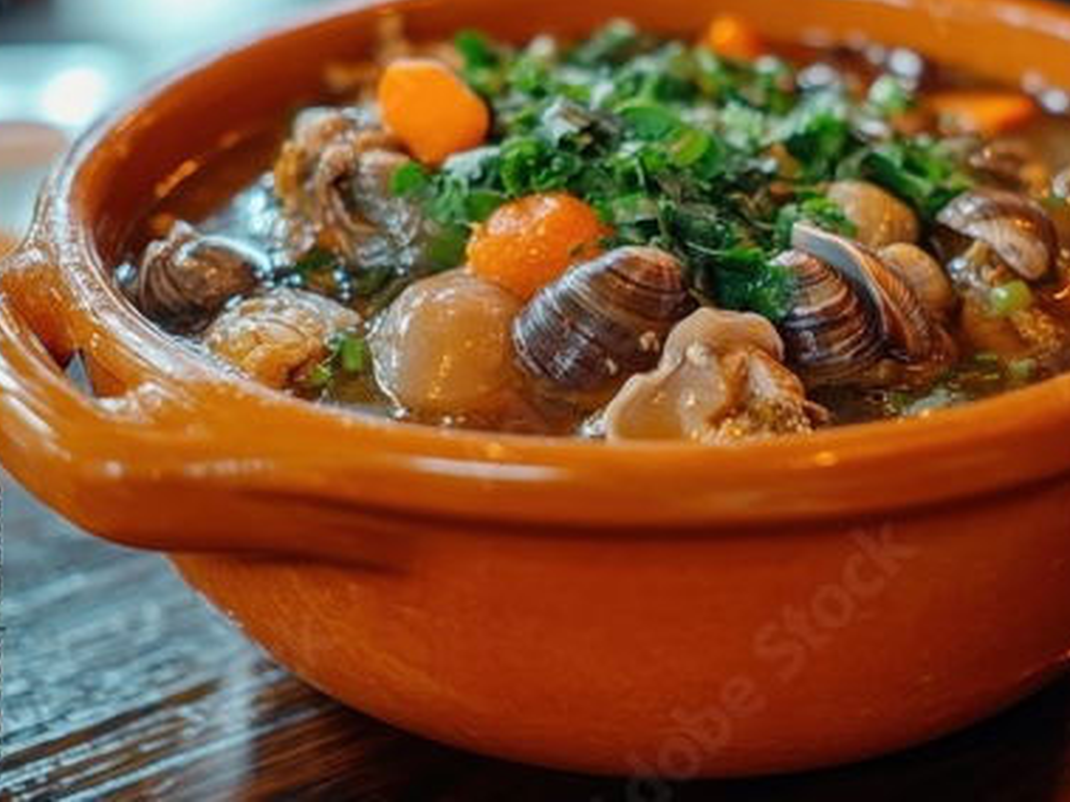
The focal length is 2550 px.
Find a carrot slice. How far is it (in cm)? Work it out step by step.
Pixel: (535, 241)
Endpoints: (470, 264), (599, 218)
Size in pixels = sqrt((599 - 470)**2 + (264 - 218)**2) = 137 px
Actual size ~ 2.2 cm
Distance from the camera = focal length * actual size / size in pixels = 2550 * 2.2 / 137 = 40.9 cm
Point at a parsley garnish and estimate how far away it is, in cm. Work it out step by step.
Pixel: (676, 151)
Endpoints: (405, 168), (969, 184)
Size in pixels = sqrt((969 - 405)**2 + (184 - 168)**2) = 564 px
Actual size ~ 9.8 cm
Distance from the camera = focal length * actual size / size in pixels = 2550 * 9.8 / 564 = 44.3 cm
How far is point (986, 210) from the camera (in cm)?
42.8
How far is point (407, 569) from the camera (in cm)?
35.6
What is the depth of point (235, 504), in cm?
35.0
